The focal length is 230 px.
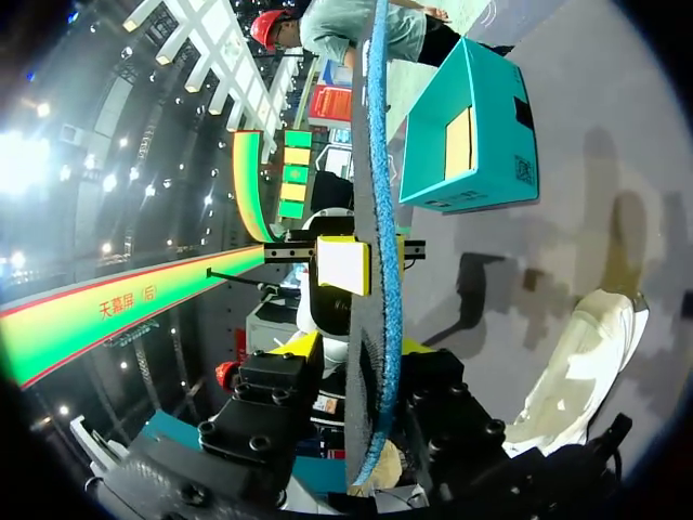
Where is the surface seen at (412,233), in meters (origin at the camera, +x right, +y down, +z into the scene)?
(0.240, -0.064, 0.893)

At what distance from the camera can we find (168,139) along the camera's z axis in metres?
3.712

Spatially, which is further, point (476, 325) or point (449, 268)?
point (449, 268)

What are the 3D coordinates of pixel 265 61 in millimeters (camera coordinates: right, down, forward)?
(-2967, -6497, 5521)

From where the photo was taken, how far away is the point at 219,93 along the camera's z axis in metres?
4.604

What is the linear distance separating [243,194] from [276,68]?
4863 mm

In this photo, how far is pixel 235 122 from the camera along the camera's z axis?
18.665 ft

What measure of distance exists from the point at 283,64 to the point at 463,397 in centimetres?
943.0

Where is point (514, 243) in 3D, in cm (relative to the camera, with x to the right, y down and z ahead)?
(29.0, -1.1, 33.4)

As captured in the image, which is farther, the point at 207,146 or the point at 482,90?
the point at 207,146

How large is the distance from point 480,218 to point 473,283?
0.145 meters

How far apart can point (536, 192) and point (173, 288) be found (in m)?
7.025

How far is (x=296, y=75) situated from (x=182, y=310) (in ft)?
29.225

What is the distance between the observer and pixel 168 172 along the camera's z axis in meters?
4.080

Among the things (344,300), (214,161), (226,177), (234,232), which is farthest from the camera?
(234,232)

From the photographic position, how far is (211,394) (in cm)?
606.2

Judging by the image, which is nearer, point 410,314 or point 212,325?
point 410,314

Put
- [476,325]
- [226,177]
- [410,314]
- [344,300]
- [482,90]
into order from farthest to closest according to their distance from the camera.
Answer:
1. [226,177]
2. [410,314]
3. [476,325]
4. [482,90]
5. [344,300]

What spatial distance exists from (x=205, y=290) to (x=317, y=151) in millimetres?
5926

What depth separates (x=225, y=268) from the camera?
707.2 centimetres

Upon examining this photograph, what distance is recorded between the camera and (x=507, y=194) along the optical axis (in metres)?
0.311

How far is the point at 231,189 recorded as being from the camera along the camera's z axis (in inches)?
262.74

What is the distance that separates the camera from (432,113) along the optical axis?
563mm
